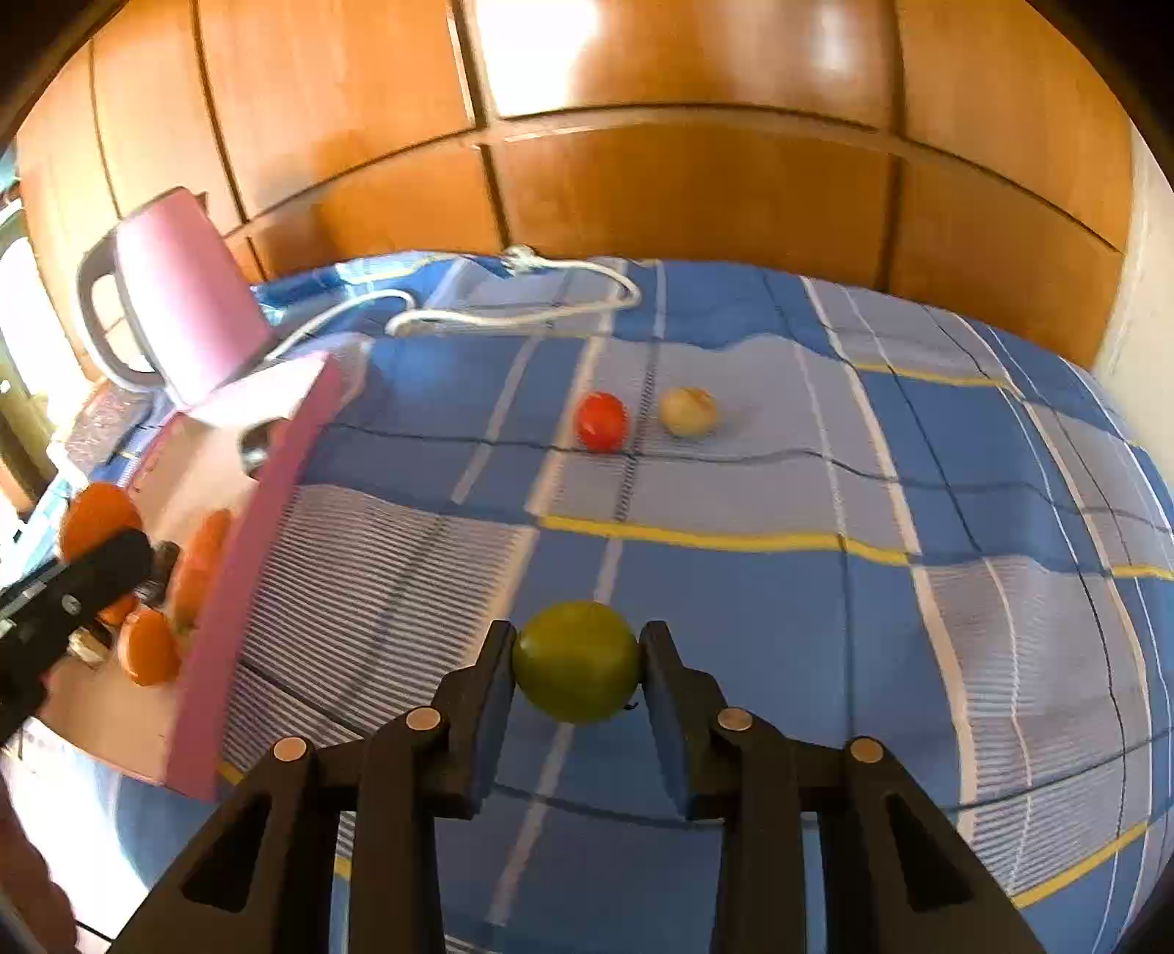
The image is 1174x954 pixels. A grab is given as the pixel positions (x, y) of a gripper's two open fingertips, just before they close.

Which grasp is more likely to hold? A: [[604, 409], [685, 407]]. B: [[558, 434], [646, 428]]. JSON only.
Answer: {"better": "B", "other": "finger_hits_object"}

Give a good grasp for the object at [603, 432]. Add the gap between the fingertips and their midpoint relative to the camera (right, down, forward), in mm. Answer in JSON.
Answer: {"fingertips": [[556, 437], [647, 428]], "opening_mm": 45, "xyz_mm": [13, -38, 217]}

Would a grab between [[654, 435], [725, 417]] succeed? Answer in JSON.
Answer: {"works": true}

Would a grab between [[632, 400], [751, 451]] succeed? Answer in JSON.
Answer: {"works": true}

